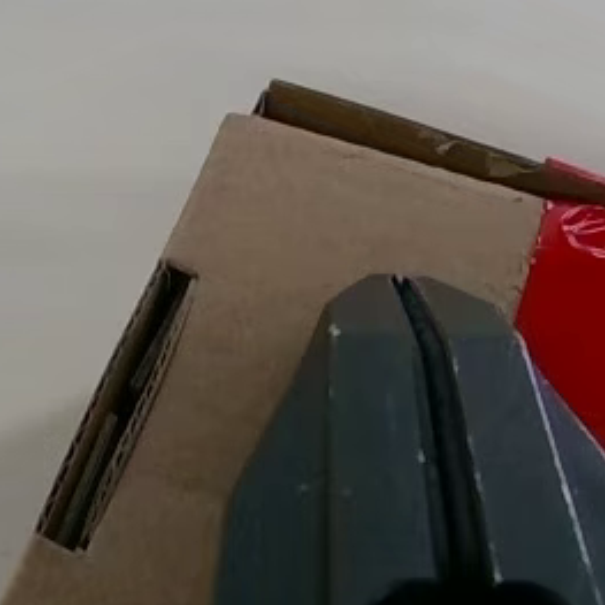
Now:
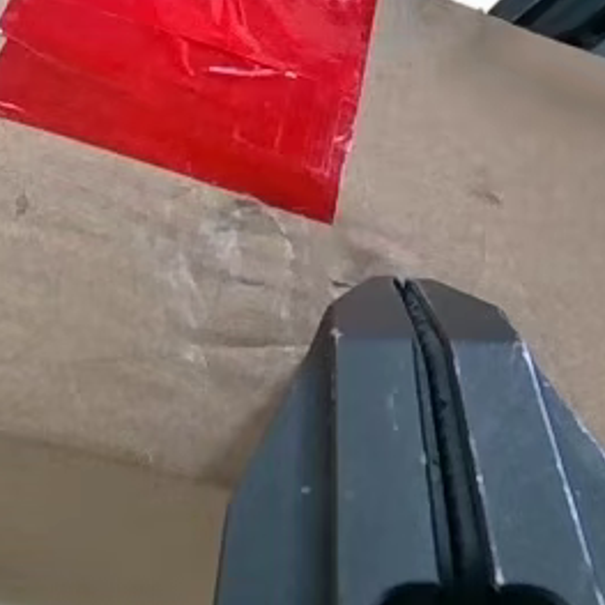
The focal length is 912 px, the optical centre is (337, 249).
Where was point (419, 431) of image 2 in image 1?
on the gripper
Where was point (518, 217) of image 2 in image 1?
out of view
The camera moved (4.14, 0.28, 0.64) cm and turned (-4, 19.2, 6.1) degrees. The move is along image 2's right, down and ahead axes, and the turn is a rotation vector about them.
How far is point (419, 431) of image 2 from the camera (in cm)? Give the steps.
In image 1: it moves with the camera, so can't triangulate
Depth by eye ≈ 6.8 cm
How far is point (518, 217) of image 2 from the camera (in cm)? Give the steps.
In image 1: out of view, so can't triangulate
Depth by eye ≈ 12.7 cm
